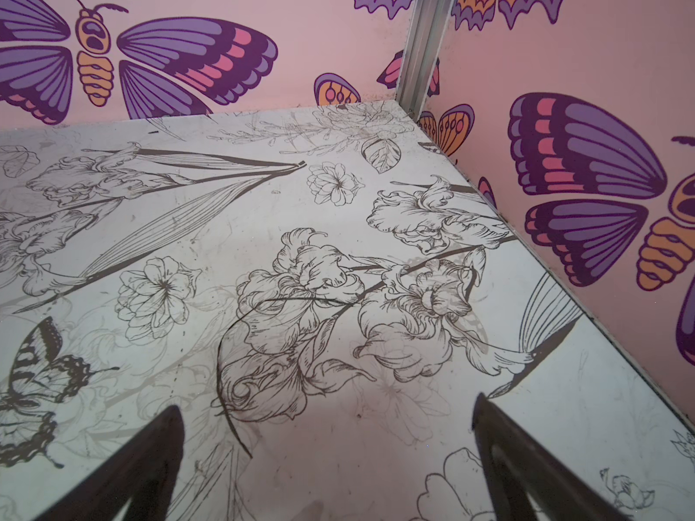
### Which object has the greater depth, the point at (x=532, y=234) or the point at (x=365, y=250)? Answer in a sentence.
The point at (x=532, y=234), it's more distant.

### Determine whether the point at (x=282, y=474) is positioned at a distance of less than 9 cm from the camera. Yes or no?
No.

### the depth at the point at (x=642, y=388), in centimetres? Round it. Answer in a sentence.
It's about 20 cm away.

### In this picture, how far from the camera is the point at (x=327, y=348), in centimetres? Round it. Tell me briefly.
About 19 cm from the camera.

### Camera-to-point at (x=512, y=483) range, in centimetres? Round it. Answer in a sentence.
The depth is 9 cm.

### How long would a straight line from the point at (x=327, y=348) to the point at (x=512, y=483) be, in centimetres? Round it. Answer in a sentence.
They're about 12 cm apart.

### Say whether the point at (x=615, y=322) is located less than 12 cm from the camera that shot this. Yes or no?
No.

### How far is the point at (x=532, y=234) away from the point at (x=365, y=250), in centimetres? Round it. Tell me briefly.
Close to 20 cm.

